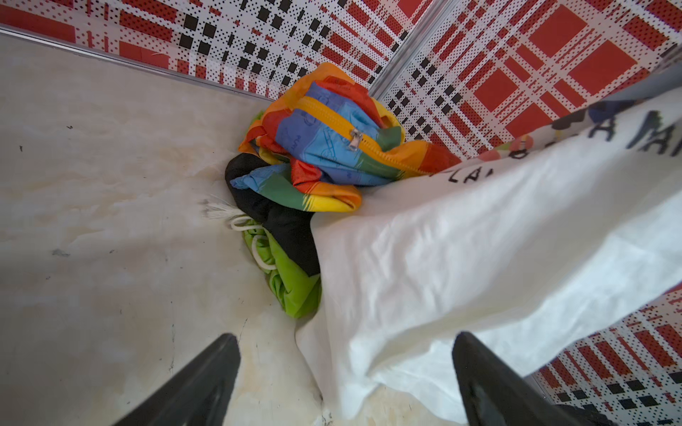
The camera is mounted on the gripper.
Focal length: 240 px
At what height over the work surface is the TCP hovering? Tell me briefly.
The fingertips are 7.8 inches off the work surface.
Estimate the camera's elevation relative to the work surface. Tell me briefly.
The camera is 11.0 inches above the work surface.
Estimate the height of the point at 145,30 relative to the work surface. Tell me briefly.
Measured up from the work surface, the point at 145,30 is at 1.0 inches.
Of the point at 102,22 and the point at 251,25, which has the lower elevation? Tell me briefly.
The one that's lower is the point at 102,22.
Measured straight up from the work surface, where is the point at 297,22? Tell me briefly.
Relative to the work surface, the height of the point at 297,22 is 6.0 inches.
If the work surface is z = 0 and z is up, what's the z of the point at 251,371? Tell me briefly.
The point at 251,371 is 0.0 inches above the work surface.
